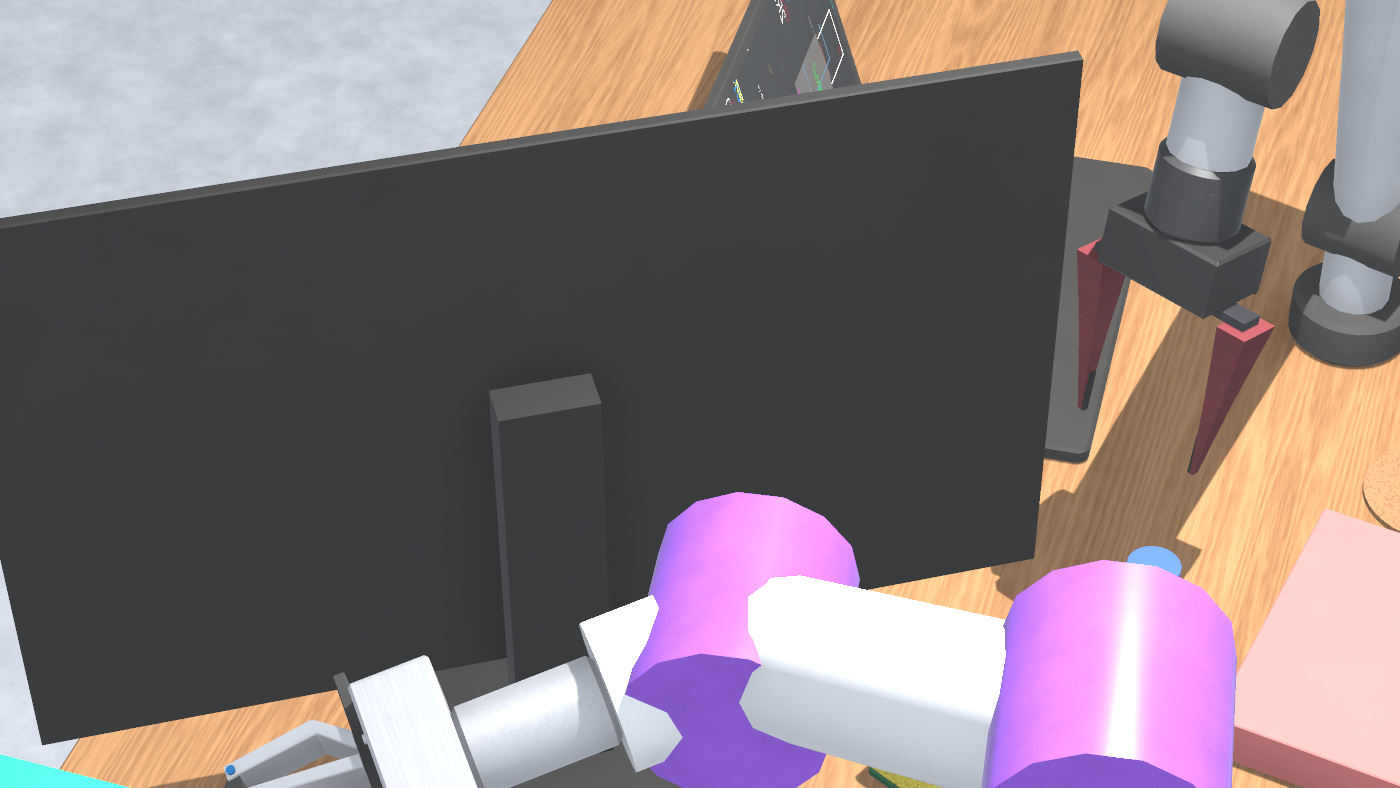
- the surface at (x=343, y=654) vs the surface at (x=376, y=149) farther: The surface at (x=376, y=149).
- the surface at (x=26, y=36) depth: 11.6 feet.
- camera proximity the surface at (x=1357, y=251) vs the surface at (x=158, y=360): The surface at (x=158, y=360).
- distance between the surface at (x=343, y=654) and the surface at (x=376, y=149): 5.8 feet.
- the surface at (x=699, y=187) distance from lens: 4.9 feet.
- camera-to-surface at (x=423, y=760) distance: 4.6 feet.
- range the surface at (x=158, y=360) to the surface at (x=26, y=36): 7.0 feet.
